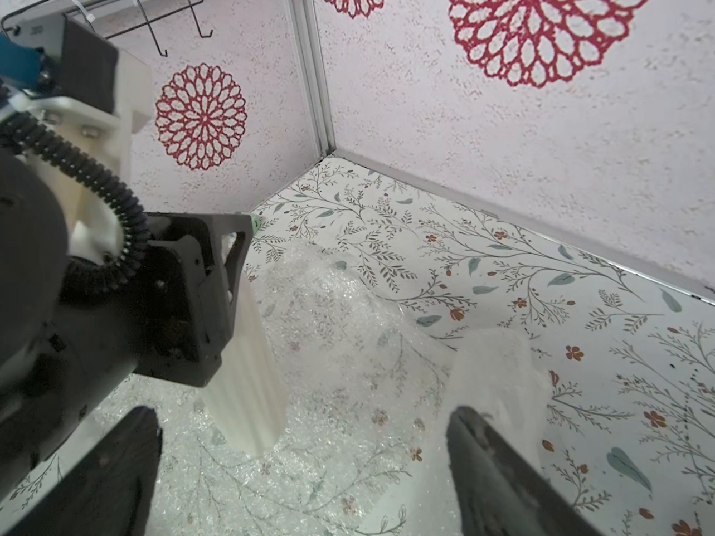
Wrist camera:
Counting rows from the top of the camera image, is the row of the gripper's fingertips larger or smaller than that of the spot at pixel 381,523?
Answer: Smaller.
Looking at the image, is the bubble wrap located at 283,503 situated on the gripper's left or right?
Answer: Left.
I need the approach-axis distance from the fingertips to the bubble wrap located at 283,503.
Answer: 14.0 cm.
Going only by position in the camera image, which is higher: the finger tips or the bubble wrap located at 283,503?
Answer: The finger tips.
